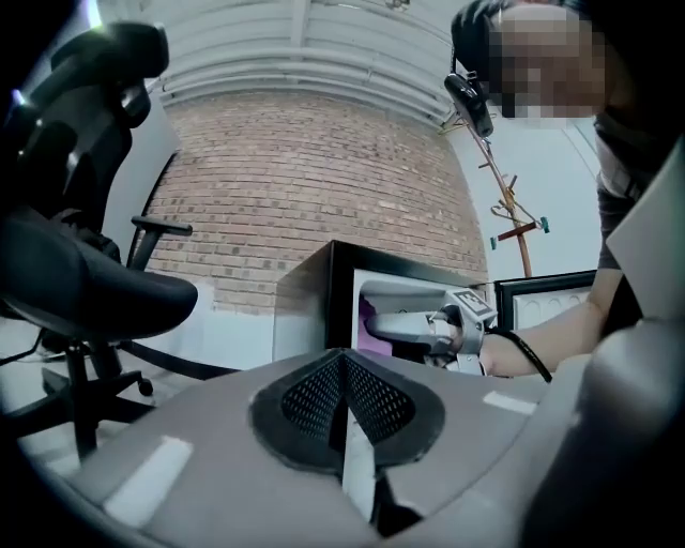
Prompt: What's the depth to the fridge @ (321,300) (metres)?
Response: 0.124

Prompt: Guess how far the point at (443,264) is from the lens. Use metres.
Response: 1.012

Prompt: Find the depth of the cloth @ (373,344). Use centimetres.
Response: 17.8

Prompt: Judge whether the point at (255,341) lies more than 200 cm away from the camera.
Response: Nope

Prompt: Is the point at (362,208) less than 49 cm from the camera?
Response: Nope

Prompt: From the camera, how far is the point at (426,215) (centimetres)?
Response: 105.7

